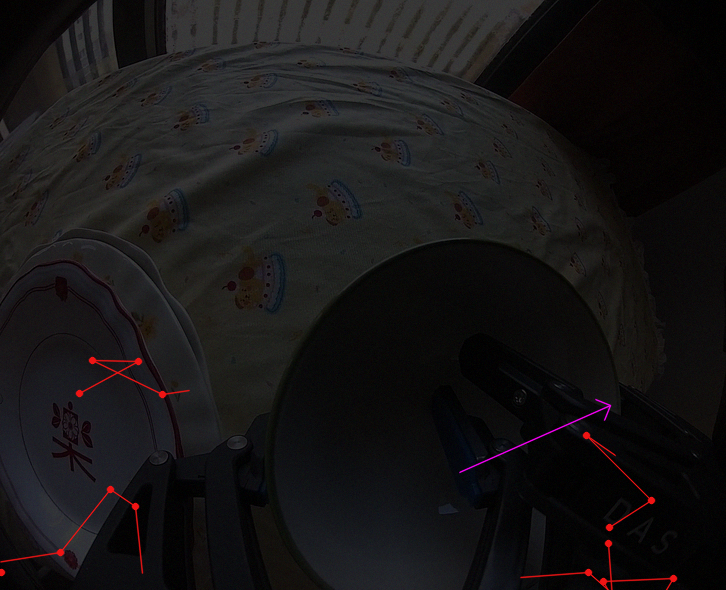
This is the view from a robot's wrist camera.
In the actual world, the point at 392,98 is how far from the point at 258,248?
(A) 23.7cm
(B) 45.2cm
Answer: (A) 23.7cm
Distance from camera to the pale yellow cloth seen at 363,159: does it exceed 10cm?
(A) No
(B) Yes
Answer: (B) Yes
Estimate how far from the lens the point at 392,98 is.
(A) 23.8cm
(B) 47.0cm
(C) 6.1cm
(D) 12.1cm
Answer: (A) 23.8cm
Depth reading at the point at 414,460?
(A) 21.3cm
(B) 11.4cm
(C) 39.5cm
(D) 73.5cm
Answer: (B) 11.4cm
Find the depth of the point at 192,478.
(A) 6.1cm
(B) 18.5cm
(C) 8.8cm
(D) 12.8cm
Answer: (A) 6.1cm
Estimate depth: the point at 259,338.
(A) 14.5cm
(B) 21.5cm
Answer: (A) 14.5cm
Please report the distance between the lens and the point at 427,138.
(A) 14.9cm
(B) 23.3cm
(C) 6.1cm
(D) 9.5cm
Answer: (B) 23.3cm
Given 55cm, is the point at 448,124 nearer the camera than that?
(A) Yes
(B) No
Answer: (A) Yes
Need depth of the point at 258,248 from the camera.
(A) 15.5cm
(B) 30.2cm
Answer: (A) 15.5cm
